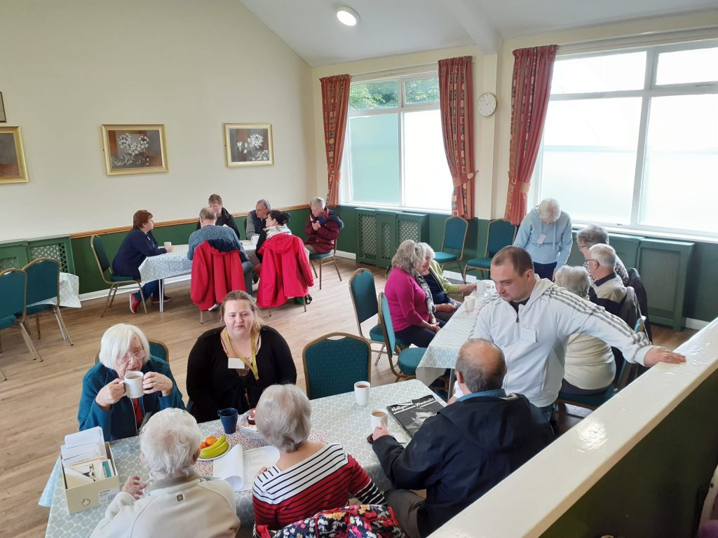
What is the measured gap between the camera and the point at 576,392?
3064mm

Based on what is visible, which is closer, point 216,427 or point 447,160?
point 216,427

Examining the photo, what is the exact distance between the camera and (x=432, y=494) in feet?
6.03

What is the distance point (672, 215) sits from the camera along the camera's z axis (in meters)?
5.45

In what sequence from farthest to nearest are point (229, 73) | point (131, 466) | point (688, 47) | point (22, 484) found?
1. point (229, 73)
2. point (688, 47)
3. point (22, 484)
4. point (131, 466)

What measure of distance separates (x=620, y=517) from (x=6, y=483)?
11.2 ft

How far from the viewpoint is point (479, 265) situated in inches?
249

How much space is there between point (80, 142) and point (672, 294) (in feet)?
23.0

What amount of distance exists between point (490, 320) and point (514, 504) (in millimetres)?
1773

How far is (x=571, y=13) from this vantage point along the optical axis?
5.27 m

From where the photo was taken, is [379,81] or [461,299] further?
[379,81]

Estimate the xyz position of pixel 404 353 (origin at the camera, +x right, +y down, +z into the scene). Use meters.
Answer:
(0.32, 0.59, 3.60)

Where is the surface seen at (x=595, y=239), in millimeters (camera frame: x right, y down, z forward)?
(1858, -234, 4027)

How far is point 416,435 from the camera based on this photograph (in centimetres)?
184

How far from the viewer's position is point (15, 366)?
4734 mm

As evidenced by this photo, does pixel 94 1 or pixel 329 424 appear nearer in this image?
pixel 329 424

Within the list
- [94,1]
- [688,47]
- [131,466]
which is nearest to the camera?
[131,466]

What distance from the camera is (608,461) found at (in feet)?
3.54

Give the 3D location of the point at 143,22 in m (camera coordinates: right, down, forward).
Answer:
(-2.81, -3.21, 6.69)

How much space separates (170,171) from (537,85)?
490cm

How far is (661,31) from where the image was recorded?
4973mm

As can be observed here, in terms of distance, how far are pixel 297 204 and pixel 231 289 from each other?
10.9 ft

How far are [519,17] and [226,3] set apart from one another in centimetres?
422
